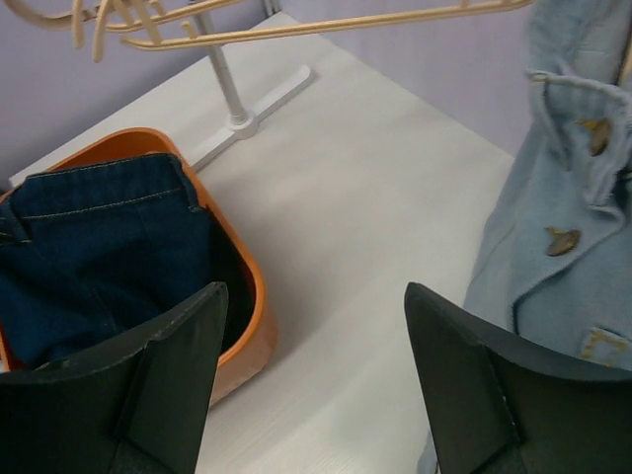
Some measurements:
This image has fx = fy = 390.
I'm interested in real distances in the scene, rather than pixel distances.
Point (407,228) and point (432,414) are 501 millimetres apart.
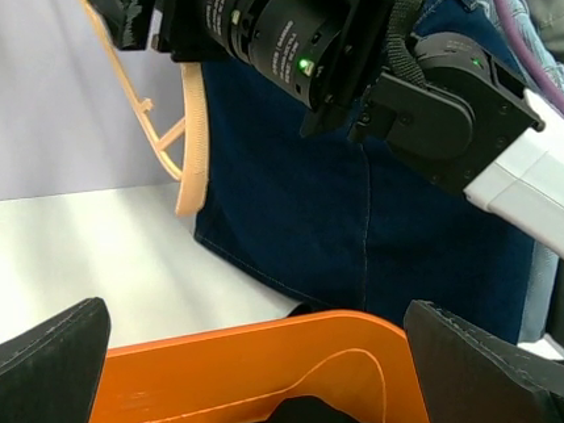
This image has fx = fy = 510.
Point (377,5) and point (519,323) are 409 millimetres apart.
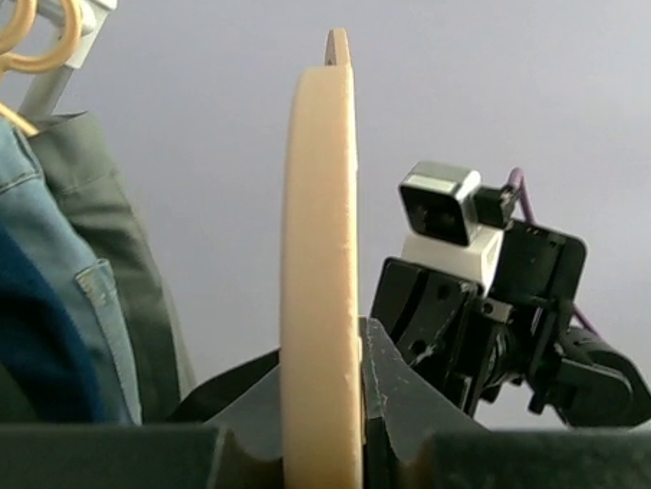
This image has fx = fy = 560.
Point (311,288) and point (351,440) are 18 millimetres apart.
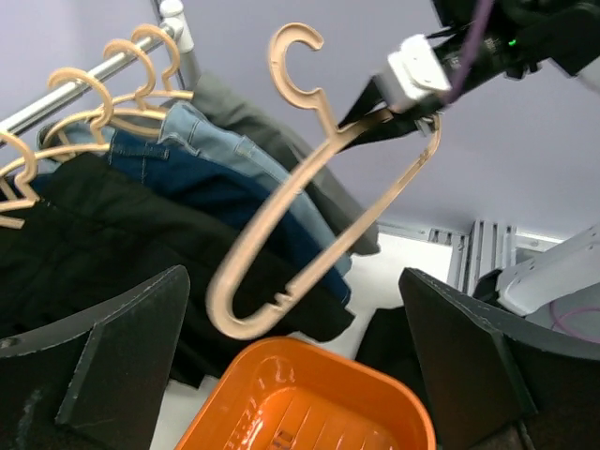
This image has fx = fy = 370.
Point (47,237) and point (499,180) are 804 millimetres apart.
